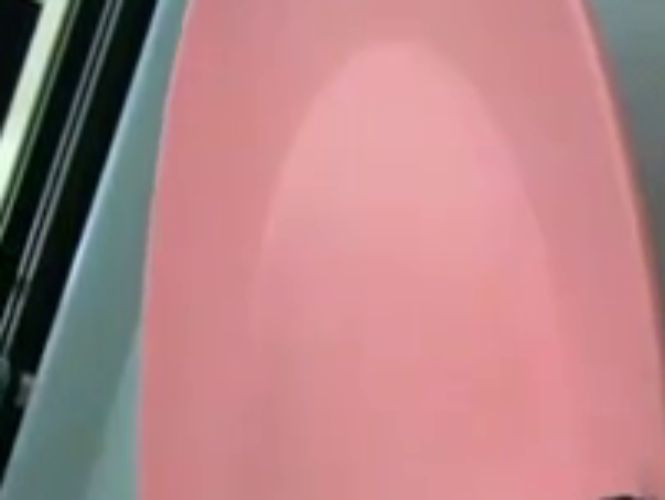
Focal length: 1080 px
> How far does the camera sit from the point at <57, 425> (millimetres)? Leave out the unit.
379
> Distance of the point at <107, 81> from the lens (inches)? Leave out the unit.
17.6
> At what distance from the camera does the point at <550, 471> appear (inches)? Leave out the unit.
5.2
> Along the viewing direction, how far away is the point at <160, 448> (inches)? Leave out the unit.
9.5
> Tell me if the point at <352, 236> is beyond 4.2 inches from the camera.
yes
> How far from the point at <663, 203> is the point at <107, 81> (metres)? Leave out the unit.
0.290
